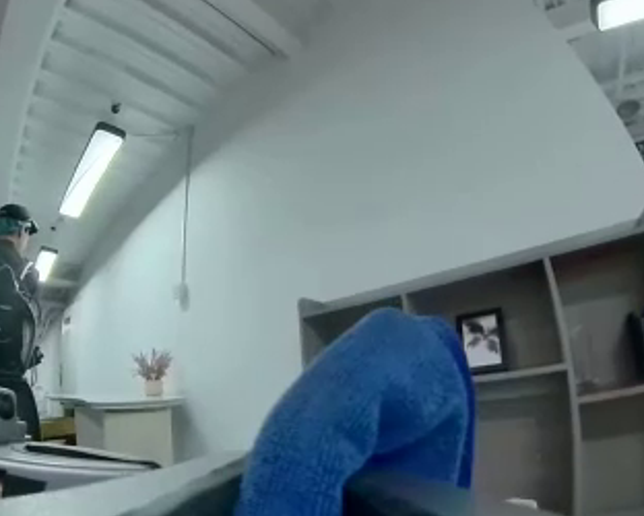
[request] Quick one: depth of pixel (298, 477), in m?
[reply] 0.062 m
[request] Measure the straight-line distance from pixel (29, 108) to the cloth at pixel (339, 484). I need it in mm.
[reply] 2739 mm
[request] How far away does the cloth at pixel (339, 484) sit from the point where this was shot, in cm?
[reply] 6.6 cm
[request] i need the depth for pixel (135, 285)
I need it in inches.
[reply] 50.6 in
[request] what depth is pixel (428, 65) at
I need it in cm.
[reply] 73.4 cm
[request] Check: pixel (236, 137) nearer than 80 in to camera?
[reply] Yes
